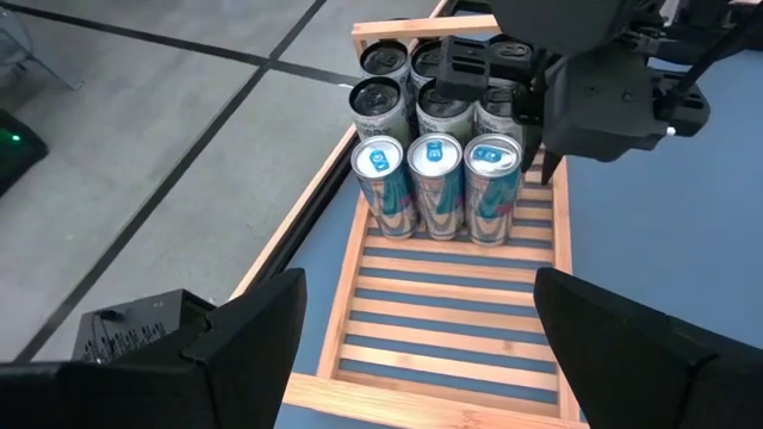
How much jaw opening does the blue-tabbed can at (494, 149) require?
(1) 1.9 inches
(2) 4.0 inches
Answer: 1
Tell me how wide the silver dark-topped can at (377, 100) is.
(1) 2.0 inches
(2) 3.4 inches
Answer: 1
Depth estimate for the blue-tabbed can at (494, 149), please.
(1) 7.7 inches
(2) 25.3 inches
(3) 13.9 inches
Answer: 3
